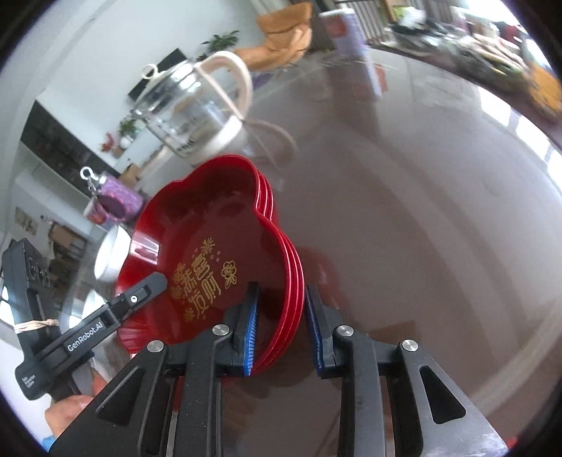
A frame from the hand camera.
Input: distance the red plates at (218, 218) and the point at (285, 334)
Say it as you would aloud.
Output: five inches
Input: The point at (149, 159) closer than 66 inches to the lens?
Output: no
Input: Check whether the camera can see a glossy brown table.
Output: yes
